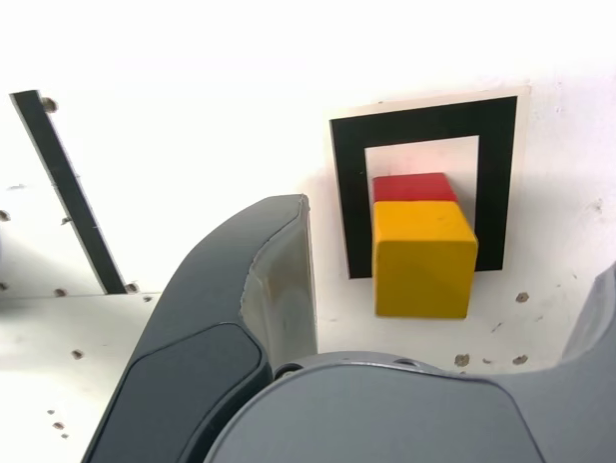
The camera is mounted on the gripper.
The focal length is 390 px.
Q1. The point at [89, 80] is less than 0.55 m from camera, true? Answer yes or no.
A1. yes

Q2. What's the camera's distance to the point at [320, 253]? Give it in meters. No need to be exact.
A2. 0.26 m

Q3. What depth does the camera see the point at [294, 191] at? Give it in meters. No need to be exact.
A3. 0.24 m

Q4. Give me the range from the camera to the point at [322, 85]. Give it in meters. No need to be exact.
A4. 0.21 m

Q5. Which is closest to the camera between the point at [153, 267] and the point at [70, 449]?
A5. the point at [153, 267]

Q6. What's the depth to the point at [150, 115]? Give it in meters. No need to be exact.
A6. 0.23 m

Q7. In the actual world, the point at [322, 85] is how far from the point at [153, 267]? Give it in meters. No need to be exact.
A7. 0.17 m

